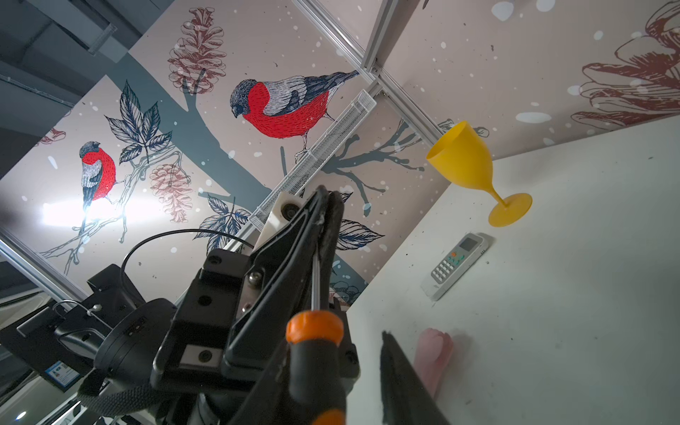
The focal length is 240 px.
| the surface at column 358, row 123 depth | 66.1 cm |
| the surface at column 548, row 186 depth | 38.8 cm |
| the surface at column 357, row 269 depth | 75.6 cm |
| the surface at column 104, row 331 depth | 24.9 cm |
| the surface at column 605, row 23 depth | 31.9 cm |
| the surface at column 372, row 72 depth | 71.3 cm |
